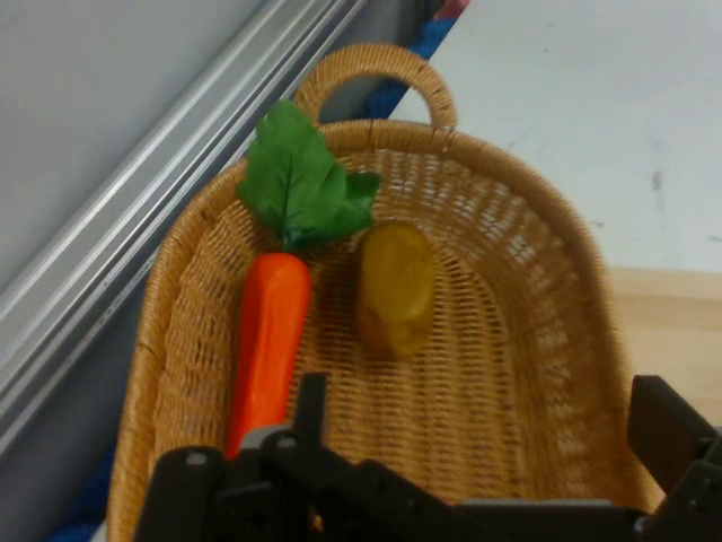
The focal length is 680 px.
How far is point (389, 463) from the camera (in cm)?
40.6
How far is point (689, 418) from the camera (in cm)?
14.8
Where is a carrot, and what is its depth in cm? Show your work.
Pixel: (267, 346)
Opposite edges: (239, 353), (295, 359)
Size in the image = √((295 - 239)² + (359 - 353)²) = 56 px
Real size ≈ 3.4 cm
Distance = focal length × real size / size in the image = 680 × 3.4 / 56 = 41.3 cm
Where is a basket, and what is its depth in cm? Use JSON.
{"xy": [530, 361], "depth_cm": 42.9}
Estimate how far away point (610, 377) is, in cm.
36.7
